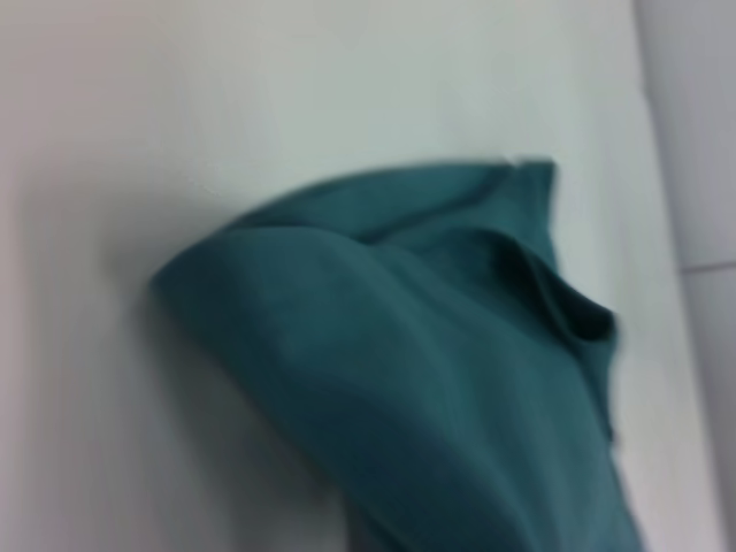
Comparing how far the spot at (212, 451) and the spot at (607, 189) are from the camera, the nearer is the spot at (212, 451).
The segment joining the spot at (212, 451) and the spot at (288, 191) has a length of 9 centimetres.
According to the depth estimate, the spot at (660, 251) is 69 centimetres from the camera.
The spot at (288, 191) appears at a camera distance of 24 centimetres.
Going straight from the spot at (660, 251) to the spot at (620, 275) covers 16 centimetres.
